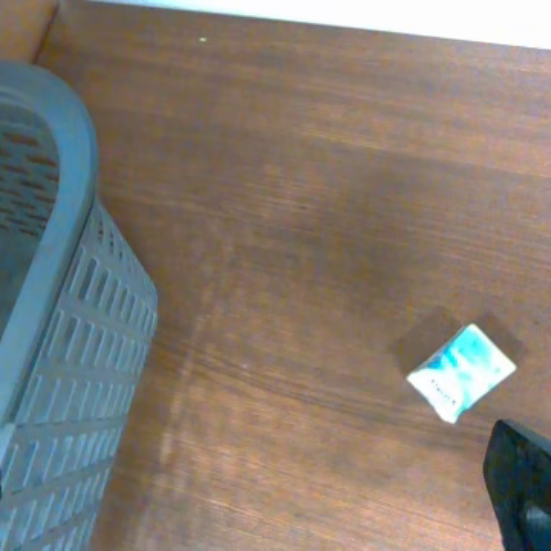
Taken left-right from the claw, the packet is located 7.5 inches to the right.
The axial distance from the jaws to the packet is 10.8 inches.
